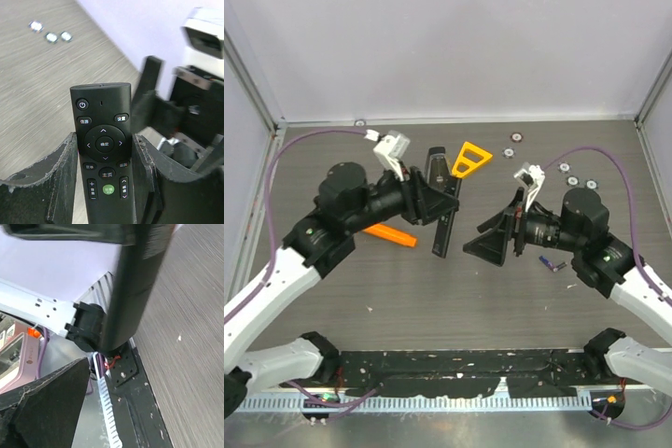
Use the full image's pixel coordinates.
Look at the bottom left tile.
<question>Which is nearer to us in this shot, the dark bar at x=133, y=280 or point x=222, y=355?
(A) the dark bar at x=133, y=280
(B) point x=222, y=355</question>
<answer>(A)</answer>
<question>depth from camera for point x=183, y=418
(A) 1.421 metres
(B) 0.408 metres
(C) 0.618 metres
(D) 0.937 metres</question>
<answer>(B)</answer>
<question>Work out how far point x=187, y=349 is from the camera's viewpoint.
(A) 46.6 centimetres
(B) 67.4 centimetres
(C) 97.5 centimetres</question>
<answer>(A)</answer>
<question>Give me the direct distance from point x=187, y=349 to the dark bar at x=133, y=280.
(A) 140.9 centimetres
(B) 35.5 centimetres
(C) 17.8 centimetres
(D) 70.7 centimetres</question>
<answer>(B)</answer>
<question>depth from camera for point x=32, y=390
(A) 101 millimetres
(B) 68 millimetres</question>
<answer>(A)</answer>
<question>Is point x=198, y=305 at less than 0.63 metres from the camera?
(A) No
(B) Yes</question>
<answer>(B)</answer>
